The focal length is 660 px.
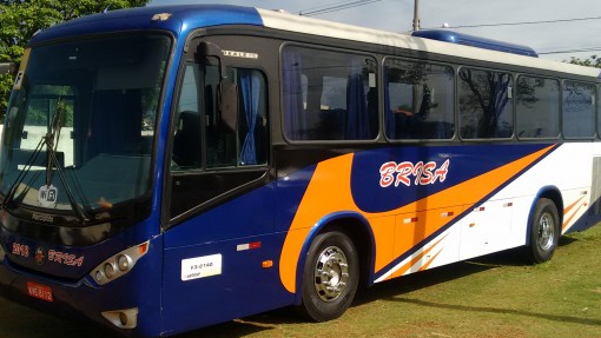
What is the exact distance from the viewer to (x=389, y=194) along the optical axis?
7.56 meters

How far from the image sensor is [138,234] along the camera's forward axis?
5.12 m

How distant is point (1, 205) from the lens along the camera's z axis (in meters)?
6.03

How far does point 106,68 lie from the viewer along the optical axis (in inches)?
222

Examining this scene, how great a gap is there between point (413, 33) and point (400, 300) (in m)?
4.23

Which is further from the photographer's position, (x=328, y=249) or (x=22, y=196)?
(x=328, y=249)

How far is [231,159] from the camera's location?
19.1 feet

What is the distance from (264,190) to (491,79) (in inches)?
187

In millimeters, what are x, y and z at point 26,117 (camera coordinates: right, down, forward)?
(-2582, -489, 6198)

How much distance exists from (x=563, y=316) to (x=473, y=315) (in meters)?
0.99

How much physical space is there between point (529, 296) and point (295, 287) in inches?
137

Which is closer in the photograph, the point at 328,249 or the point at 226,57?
the point at 226,57

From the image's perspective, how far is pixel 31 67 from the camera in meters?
6.27

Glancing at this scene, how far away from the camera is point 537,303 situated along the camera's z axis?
792 cm

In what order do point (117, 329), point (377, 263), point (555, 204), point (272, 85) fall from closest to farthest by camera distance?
1. point (117, 329)
2. point (272, 85)
3. point (377, 263)
4. point (555, 204)

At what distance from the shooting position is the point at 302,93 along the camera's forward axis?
660cm

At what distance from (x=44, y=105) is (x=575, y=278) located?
24.3ft

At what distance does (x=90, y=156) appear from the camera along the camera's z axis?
5.48m

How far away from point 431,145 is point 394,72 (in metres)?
1.10

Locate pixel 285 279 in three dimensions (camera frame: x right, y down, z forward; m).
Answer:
(-0.14, 1.06, 6.35)

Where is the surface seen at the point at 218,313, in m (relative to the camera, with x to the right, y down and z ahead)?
(-0.71, 1.25, 5.69)

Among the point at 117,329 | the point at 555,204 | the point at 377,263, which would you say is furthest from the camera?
the point at 555,204

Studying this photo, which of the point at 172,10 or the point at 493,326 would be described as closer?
the point at 172,10
